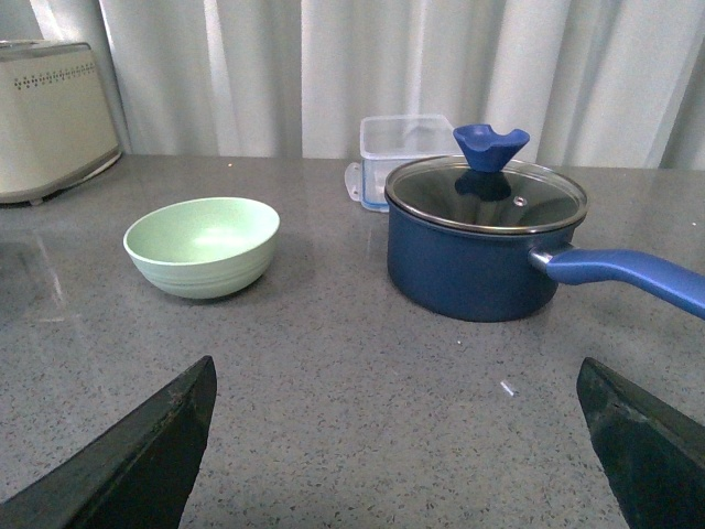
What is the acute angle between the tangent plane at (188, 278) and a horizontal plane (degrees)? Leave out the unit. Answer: 74
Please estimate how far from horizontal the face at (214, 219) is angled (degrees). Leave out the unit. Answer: 70
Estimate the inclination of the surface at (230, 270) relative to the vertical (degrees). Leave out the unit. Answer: 15
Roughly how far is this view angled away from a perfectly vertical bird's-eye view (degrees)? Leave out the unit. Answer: 59
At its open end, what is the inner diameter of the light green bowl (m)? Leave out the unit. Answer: 0.127
